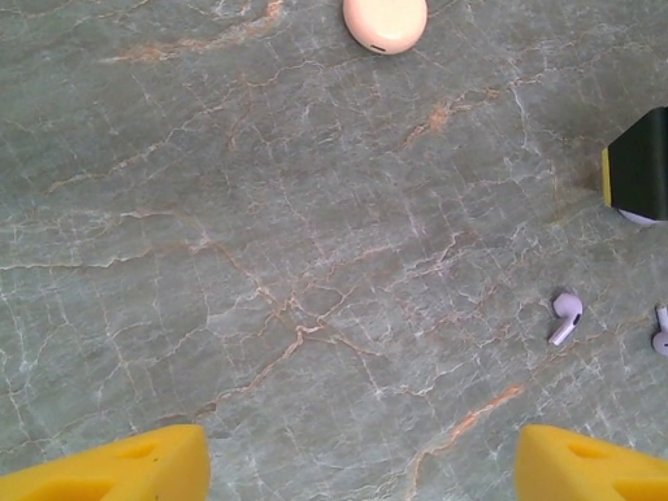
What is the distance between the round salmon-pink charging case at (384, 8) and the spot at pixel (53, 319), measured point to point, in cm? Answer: 23.4cm
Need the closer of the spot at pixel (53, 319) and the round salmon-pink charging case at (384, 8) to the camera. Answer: the spot at pixel (53, 319)
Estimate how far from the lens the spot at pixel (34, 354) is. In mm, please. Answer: 230mm
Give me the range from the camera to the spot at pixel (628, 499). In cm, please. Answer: 6.6cm
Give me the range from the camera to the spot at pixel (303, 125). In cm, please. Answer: 28.3cm
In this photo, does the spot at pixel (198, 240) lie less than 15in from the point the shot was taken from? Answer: yes
